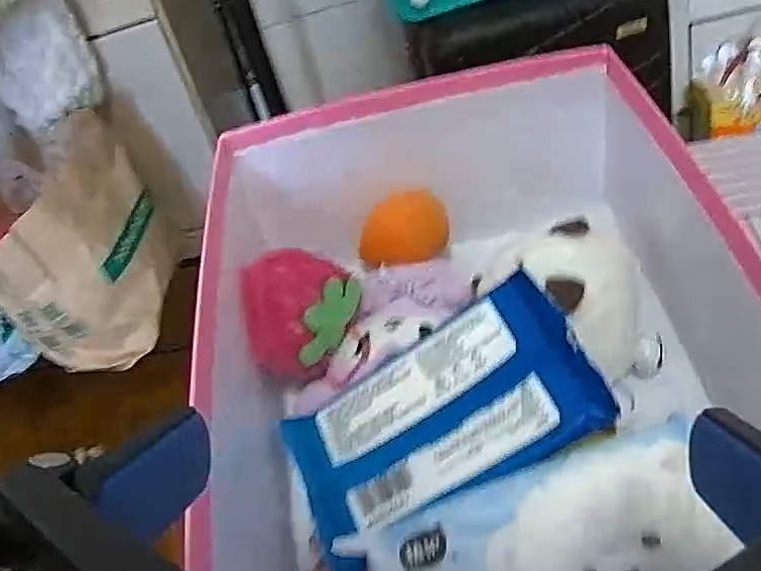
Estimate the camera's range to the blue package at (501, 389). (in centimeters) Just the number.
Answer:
29.4
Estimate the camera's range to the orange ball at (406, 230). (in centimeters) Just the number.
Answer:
39.2
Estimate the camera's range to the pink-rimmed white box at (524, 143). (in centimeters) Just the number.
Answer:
39.8
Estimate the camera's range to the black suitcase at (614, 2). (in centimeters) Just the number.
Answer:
96.1
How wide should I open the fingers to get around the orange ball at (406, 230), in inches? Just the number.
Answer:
1.8
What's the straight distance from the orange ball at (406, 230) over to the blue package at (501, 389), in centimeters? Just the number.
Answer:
12.5
